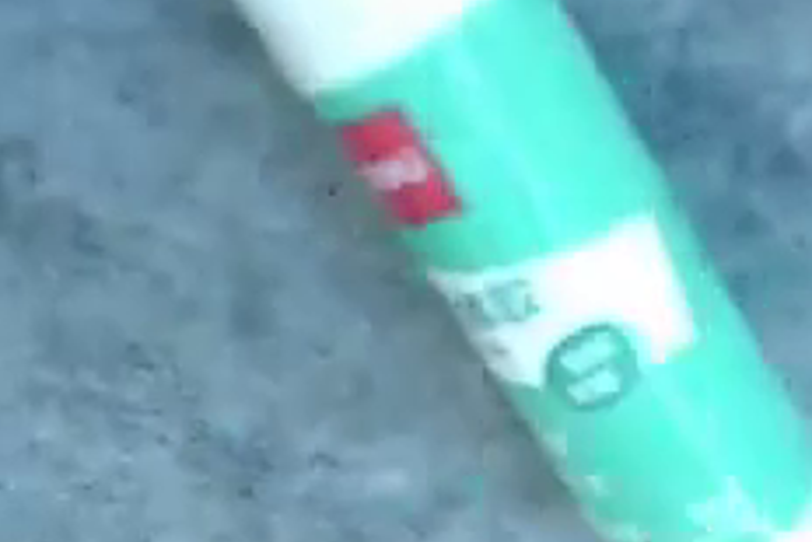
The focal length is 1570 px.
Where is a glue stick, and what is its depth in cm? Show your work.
Position in the image: (505, 197)
Opposite edges: (424, 269), (636, 133)
Size in pixels = sqrt((636 - 424)^2 + (269 - 133)^2) = 252 px
Physical size: about 1.9 cm
Distance = focal length * physical size / size in pixels = 1570 * 1.9 / 252 = 11.8 cm
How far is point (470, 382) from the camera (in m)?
0.148
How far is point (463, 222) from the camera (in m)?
0.117
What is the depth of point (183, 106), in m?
0.134
